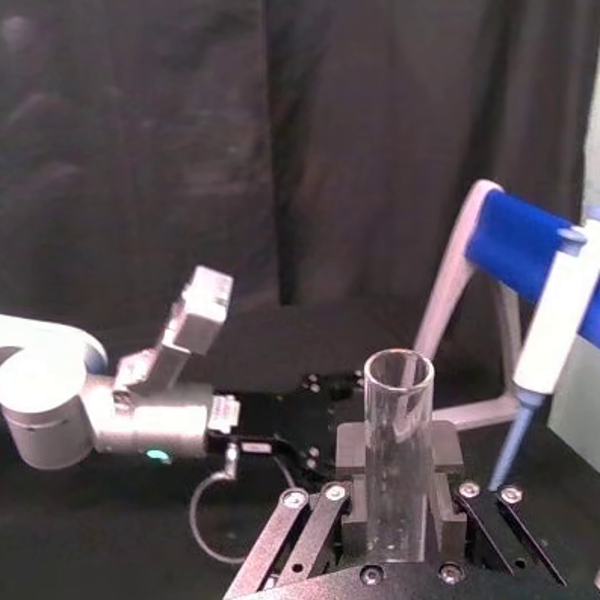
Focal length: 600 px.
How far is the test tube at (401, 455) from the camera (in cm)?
13.8
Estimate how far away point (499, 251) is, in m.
0.525
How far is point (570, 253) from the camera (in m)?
0.404
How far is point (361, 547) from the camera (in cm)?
13.3
